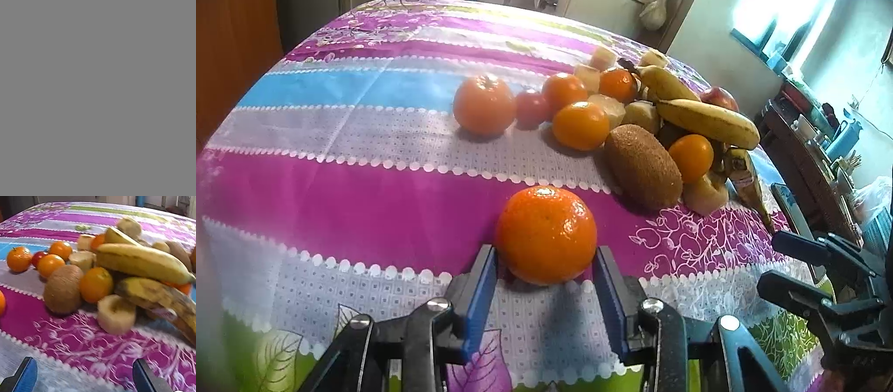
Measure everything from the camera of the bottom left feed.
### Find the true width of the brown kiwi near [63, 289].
4.0cm

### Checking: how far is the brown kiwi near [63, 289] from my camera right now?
I'd say 18.7cm.

